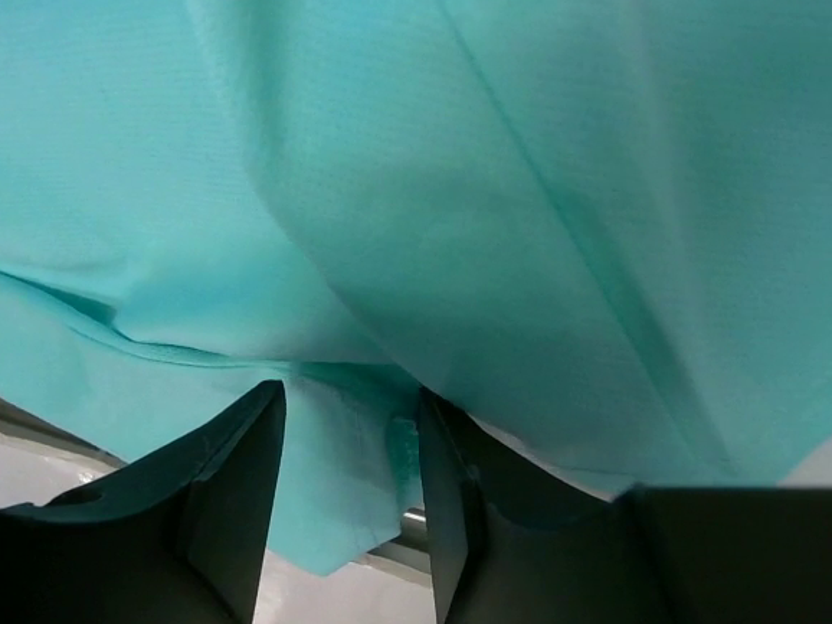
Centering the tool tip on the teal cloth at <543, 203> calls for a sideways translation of 4 cm right.
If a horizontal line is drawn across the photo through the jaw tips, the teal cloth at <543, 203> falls above it.
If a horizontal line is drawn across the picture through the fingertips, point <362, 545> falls below it.
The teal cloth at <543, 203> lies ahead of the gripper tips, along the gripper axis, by 1 cm.
